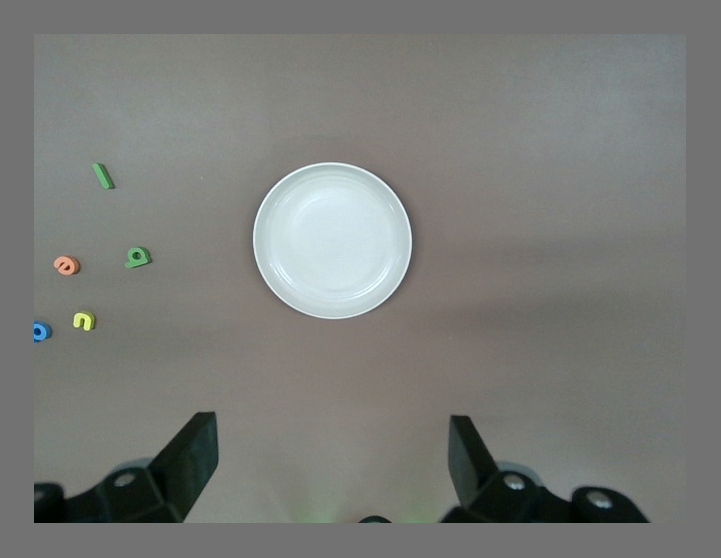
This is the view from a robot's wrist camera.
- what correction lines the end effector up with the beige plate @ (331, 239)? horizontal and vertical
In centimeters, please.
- 2.6 centimetres to the left; 7.2 centimetres up
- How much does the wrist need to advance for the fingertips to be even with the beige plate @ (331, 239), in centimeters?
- 36.0 centimetres
